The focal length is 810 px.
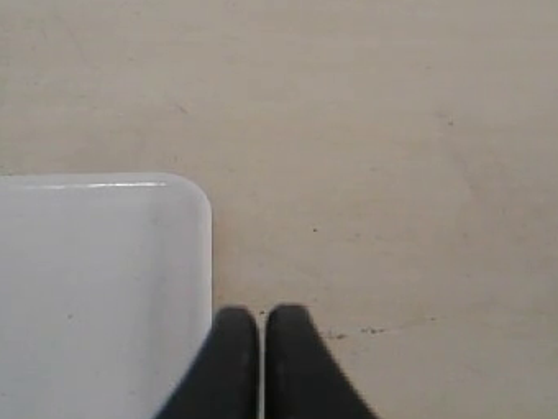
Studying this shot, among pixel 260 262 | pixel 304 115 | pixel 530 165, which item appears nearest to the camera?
pixel 260 262

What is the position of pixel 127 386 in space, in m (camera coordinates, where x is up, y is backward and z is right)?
(-0.071, -0.333, -0.061)

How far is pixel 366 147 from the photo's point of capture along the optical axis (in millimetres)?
461

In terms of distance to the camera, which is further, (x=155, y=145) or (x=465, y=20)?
(x=465, y=20)

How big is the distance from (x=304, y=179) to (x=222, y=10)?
0.679 feet

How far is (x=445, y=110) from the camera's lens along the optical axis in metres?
0.490

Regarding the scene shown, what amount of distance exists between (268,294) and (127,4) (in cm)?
31.2

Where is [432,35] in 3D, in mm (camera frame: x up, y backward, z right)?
(123, -565, 108)

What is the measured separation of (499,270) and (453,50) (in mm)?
212

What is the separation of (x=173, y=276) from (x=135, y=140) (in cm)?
11.5

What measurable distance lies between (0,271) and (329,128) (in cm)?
20.0

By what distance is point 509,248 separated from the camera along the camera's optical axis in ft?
1.308

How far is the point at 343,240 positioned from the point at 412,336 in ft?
0.212

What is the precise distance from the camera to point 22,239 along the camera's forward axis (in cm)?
39.6

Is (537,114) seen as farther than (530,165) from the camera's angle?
Yes

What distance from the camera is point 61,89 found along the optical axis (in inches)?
19.70

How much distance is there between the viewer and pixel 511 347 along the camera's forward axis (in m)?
0.353

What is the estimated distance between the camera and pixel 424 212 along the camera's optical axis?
418 mm

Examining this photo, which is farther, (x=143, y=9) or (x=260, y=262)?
(x=143, y=9)

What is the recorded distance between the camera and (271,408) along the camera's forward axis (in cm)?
9.4

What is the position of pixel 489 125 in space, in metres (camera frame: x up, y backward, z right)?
(0.050, -0.479, 0.125)

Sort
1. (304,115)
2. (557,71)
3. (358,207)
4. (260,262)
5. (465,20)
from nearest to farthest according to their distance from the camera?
(260,262)
(358,207)
(304,115)
(557,71)
(465,20)

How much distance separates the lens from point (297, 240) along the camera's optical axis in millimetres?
400
